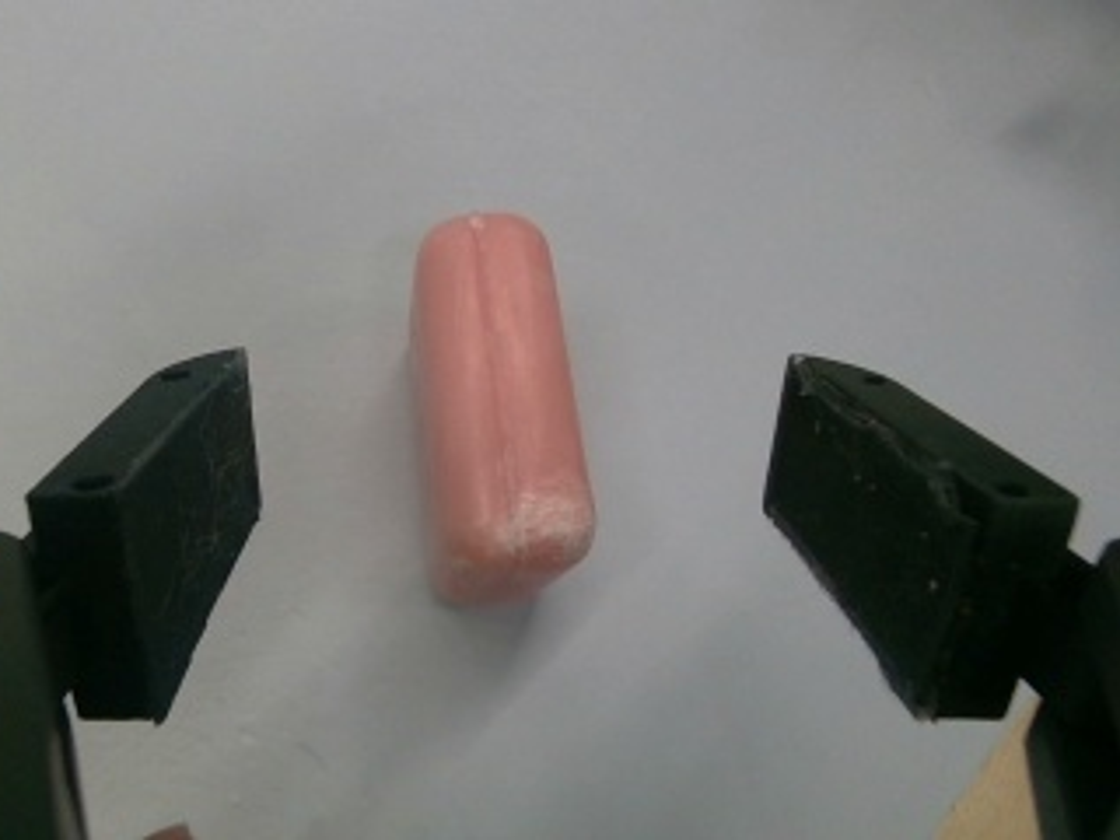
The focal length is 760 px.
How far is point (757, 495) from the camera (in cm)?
19.9
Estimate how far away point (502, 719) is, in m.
0.174
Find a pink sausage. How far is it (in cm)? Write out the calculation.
Location: (498, 414)
Opposite edges: (421, 414), (571, 401)
Apparent size = sqrt((571 - 421)**2 + (414 - 401)**2) = 151 px
True size ~ 3.0 cm
Depth = focal length * true size / apparent size = 760 * 3.0 / 151 = 15.1 cm
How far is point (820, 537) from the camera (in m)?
0.096
